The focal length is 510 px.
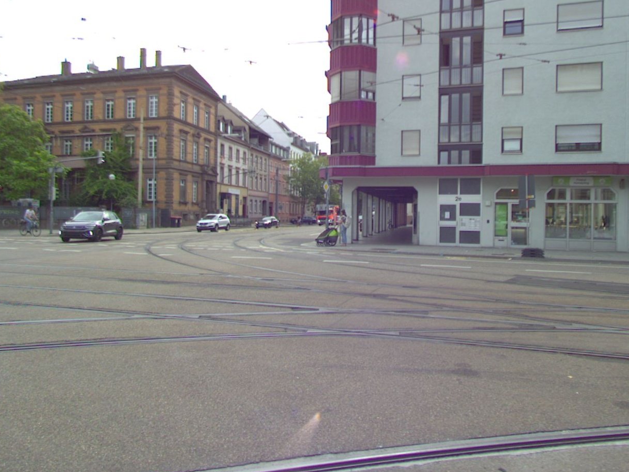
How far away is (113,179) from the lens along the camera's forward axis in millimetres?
50039

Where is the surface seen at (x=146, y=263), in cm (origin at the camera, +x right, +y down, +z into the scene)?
(-454, 72, 1418)

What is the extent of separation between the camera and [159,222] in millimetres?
50243

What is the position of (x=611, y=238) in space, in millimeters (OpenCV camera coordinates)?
(13473, 124, 22918)

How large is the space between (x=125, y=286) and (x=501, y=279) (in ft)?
27.1

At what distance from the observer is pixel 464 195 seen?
2491 cm

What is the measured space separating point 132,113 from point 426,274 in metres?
49.0

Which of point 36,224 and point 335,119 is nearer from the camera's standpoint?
point 335,119

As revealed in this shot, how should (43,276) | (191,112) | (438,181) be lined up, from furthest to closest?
(191,112) > (438,181) > (43,276)

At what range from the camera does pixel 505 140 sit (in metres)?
24.4

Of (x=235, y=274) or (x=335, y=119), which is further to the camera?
(x=335, y=119)

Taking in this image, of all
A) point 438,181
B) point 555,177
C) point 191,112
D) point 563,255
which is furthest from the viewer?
point 191,112

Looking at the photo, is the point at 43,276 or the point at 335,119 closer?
the point at 43,276

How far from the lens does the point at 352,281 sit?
11.2 m

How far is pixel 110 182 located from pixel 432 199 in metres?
34.0

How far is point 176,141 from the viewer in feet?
176

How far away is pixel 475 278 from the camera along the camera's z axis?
1226 centimetres

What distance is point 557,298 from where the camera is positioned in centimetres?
924

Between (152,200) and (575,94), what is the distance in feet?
137

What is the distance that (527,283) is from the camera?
37.4 ft

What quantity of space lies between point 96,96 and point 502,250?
48.1 meters

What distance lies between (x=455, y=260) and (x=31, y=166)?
109 feet

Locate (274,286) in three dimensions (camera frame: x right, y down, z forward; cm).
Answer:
(-79, 96, 1027)
